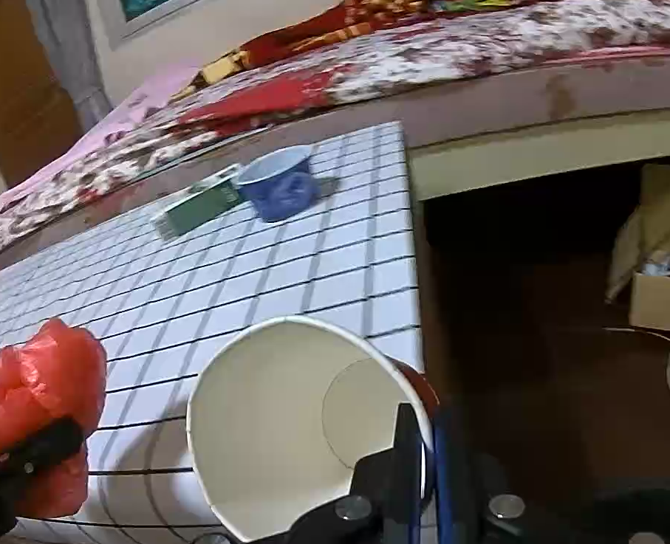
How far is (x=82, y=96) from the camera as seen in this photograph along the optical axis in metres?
1.96

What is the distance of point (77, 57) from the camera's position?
6.062 feet

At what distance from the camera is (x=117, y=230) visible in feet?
2.20

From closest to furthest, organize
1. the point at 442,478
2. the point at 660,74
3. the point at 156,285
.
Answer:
the point at 442,478
the point at 156,285
the point at 660,74

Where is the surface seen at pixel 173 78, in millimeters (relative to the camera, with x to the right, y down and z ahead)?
(-676, -775, 1641)

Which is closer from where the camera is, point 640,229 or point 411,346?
point 411,346

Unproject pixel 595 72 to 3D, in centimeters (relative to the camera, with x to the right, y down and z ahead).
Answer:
(40.5, -33.6, 59.7)

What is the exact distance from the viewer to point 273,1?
1836mm

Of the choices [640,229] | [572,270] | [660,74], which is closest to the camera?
[660,74]

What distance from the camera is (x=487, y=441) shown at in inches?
24.79

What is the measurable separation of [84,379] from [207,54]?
2.15 meters

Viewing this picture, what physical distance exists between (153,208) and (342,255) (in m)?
0.46

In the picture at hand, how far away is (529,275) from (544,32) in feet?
1.69

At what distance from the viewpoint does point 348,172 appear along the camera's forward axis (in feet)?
1.64

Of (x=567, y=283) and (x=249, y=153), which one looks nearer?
(x=249, y=153)

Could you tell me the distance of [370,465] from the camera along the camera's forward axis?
0.10m

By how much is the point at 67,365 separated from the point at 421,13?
1455mm

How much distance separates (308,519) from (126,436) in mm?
242

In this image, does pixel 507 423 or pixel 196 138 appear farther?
pixel 196 138

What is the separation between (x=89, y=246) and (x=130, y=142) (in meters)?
0.22

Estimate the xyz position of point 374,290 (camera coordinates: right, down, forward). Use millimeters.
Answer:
(26, 12, 297)

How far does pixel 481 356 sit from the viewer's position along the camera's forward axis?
0.78 metres

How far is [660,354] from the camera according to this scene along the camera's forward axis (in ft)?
2.05
